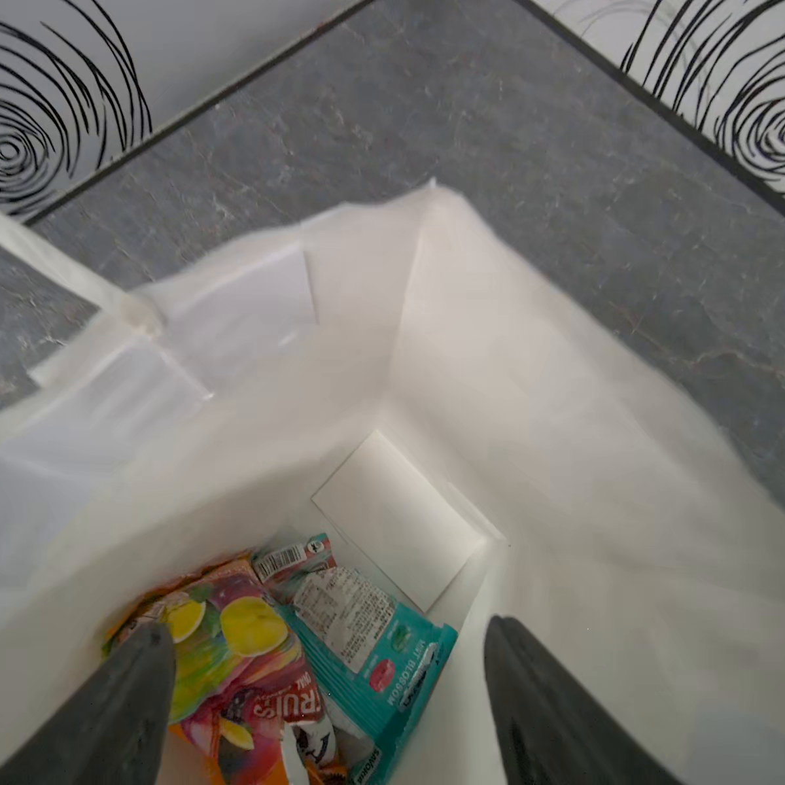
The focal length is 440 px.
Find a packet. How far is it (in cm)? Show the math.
Position in the image: (246, 701)
Edge pixels: (175, 733), (303, 651)
Size in the image = sqrt((303 - 175)^2 + (733 - 651)^2) = 152 px
Actual size ≈ 7.0 cm
Depth = focal length * actual size / size in the image = 440 * 7.0 / 152 = 20.3 cm
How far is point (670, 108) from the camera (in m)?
0.44
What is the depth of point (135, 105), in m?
0.47
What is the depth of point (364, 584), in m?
0.29
